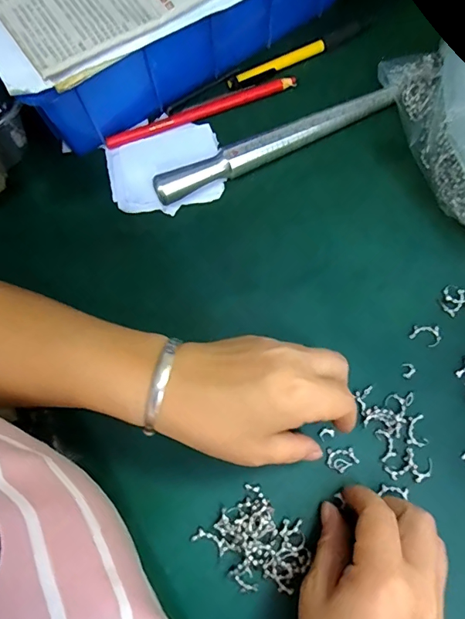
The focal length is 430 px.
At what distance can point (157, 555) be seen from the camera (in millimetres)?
283

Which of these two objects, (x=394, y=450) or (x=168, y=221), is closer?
(x=394, y=450)

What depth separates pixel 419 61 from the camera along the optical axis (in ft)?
1.12

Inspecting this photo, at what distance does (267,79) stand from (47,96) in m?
0.18

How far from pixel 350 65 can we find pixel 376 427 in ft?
1.01

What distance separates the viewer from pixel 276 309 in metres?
0.32

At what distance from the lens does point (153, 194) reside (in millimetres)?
339

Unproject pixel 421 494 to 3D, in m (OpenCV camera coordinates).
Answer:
(0.127, 0.125, 0.291)

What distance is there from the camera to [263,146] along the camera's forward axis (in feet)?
1.08

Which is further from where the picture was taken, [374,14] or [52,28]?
[374,14]

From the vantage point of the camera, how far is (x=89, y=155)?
0.35 metres

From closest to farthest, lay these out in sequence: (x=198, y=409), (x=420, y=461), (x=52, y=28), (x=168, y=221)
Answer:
(x=198, y=409) → (x=52, y=28) → (x=420, y=461) → (x=168, y=221)

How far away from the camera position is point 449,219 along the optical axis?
1.107 ft

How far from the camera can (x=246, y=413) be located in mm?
221

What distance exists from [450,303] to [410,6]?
26.2 centimetres

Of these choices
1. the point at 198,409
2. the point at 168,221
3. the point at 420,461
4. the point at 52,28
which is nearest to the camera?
the point at 198,409

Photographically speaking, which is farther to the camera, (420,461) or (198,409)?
(420,461)

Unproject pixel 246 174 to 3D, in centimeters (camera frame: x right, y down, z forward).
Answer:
(1.1, -10.9, 34.6)

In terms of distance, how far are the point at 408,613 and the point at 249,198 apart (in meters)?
0.28

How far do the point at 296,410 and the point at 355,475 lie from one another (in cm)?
10.2

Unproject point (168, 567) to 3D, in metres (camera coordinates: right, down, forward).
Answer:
(-0.041, 0.168, 0.281)

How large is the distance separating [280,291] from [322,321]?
0.125ft

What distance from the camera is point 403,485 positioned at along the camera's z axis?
29.2 cm
